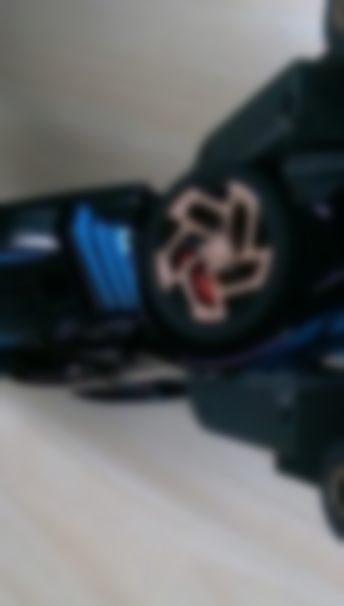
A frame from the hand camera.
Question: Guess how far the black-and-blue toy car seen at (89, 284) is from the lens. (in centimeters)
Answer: 9.0

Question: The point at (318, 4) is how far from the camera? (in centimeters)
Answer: 14.1

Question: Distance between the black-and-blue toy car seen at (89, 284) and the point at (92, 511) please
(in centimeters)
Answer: 11.6

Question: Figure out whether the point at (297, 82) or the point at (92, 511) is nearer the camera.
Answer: point at (297, 82)

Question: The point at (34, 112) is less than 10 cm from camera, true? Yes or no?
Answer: no

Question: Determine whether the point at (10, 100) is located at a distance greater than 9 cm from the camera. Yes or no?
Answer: yes

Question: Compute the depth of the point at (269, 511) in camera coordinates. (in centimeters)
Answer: 15.0

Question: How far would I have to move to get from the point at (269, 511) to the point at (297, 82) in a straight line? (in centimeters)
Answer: 11.0

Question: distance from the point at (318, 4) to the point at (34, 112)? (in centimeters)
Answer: 9.2

